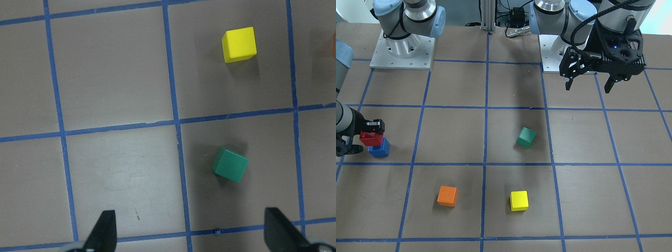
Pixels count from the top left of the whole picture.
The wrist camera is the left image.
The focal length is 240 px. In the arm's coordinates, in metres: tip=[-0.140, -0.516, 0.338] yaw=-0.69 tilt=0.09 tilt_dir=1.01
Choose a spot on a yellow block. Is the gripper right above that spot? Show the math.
Yellow block: pixel (240, 44)
Spot straight below the gripper: (179, 150)
Error right in the image ≈ 0.114 m
Error up in the image ≈ 0.201 m
Image right, in the arm's axes = (cos(yaw), sin(yaw)) = (cos(-0.69), sin(-0.69)) = (0.771, -0.637)
Image up, in the arm's axes = (-sin(yaw), cos(yaw)) = (0.637, 0.771)
Move = error right * image right + error up * image up = 0.114 * (0.771, -0.637) + 0.201 * (0.637, 0.771) = (0.216, 0.082) m
Target = tip + move = (-0.140, -0.516) + (0.216, 0.082) = (0.076, -0.434) m
Length of the move = sqrt(0.216^2 + 0.082^2) = 0.231 m
Lined up (within 0.02 m)? 0.231 >= 0.02, so no
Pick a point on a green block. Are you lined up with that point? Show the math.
Green block: pixel (230, 164)
Spot straight below the gripper: (179, 150)
Error right in the image ≈ 0.096 m
Error up in the image ≈ -0.021 m
Image right, in the arm's axes = (cos(yaw), sin(yaw)) = (cos(-0.69), sin(-0.69)) = (0.771, -0.637)
Image up, in the arm's axes = (-sin(yaw), cos(yaw)) = (0.637, 0.771)
Move = error right * image right + error up * image up = 0.096 * (0.771, -0.637) + (-0.021) * (0.637, 0.771) = (0.061, -0.077) m
Target = tip + move = (-0.140, -0.516) + (0.061, -0.077) = (-0.079, -0.593) m
Length of the move = sqrt(0.061^2 + (-0.077)^2) = 0.098 m
Lined up (within 0.02 m)? 0.098 >= 0.02, so no
